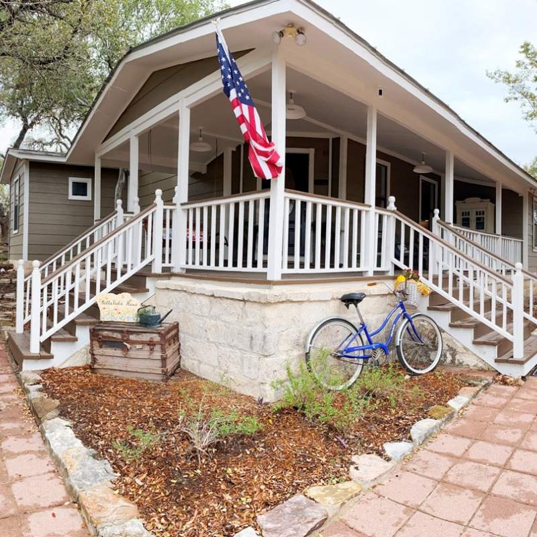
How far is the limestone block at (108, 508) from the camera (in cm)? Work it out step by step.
Opposite edges: (78, 506), (135, 506)
Real size ~ 27.6 cm
Size in the image = 135 - 78 = 57 px
Focal length ~ 460 px
Distance = focal length * real size / size in the image = 460 * 27.6 / 57 = 222.7 cm
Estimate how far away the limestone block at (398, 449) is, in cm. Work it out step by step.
Opposite edges: (383, 447), (413, 445)
Real size ~ 19.6 cm
Size in the image = sqrt((413 - 383)**2 + (447 - 445)**2) = 30 px
Distance = focal length * real size / size in the image = 460 * 19.6 / 30 = 300.5 cm
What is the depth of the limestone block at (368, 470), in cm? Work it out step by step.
Opposite edges: (349, 466), (393, 466)
Real size ~ 25.8 cm
Size in the image = 393 - 349 = 44 px
Distance = focal length * real size / size in the image = 460 * 25.8 / 44 = 269.7 cm
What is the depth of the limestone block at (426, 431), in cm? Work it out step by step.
Opposite edges: (413, 443), (440, 420)
Real size ~ 25.3 cm
Size in the image = sqrt((440 - 413)**2 + (443 - 420)**2) = 35 px
Distance = focal length * real size / size in the image = 460 * 25.3 / 35 = 332.5 cm
